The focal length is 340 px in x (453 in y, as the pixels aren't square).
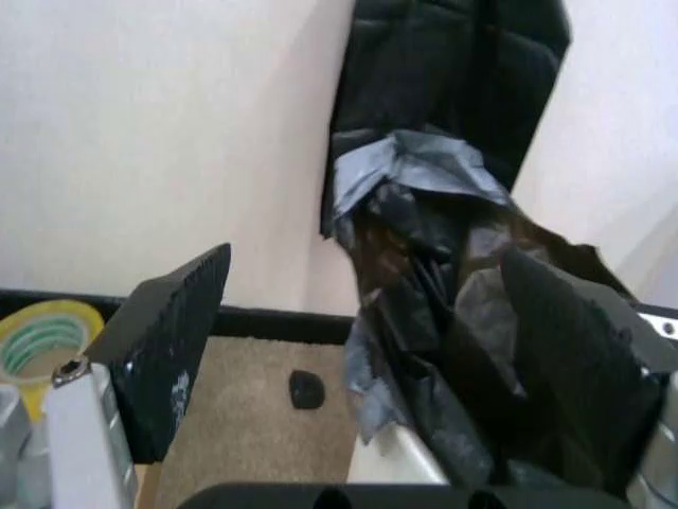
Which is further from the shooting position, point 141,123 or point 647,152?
point 647,152

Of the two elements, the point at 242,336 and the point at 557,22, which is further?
the point at 242,336

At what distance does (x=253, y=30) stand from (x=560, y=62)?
39.3 cm

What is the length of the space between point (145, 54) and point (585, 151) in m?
0.69

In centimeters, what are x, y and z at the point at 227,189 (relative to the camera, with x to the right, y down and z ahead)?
(-16.7, -7.4, 50.7)

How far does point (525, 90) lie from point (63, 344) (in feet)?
2.17

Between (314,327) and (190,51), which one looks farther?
(314,327)

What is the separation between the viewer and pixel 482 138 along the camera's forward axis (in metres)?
0.49

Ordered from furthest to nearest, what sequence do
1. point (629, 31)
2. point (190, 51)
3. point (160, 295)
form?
point (629, 31) → point (190, 51) → point (160, 295)

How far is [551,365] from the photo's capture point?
3.85 inches

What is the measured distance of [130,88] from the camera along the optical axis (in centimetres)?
43.0

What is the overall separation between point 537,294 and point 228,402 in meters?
0.52

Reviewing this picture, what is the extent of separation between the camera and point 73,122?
0.43 m

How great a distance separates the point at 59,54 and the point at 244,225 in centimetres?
26.9

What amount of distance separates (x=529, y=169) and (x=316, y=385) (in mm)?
459

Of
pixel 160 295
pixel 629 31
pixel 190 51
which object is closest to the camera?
pixel 160 295

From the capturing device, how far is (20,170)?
17.60 inches

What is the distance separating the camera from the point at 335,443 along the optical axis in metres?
0.54

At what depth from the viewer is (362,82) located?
417 millimetres

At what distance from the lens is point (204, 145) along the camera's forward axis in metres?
0.48

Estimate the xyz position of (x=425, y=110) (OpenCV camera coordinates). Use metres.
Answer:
(0.118, -0.151, 0.475)

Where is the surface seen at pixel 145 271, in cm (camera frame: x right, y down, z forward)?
(-30.8, 1.9, 54.0)

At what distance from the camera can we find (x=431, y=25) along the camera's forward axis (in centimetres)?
42.5
